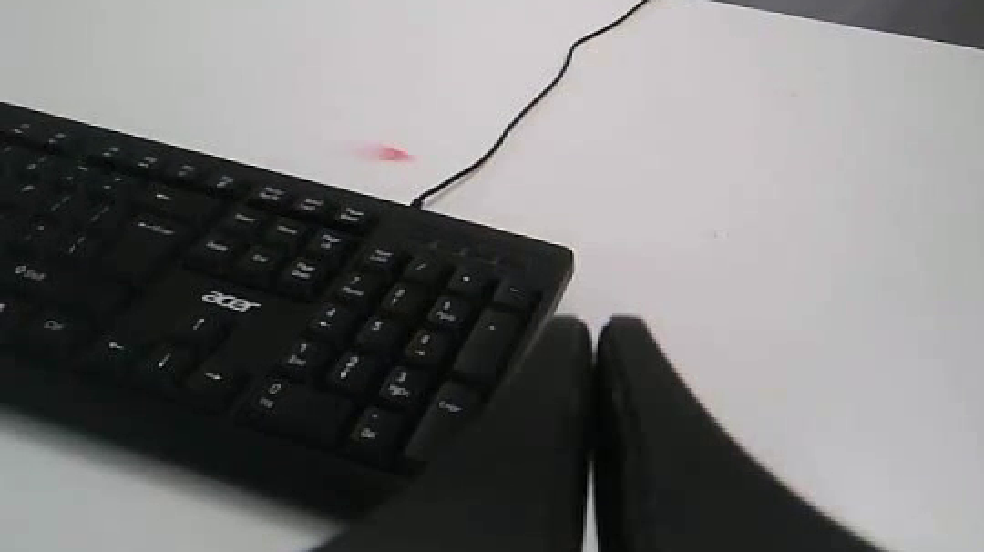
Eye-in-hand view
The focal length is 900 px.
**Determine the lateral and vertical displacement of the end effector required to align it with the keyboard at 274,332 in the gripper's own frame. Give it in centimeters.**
The gripper should go 11cm left and 10cm down.

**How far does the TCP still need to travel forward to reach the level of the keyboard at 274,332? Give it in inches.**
8in along the approach axis.

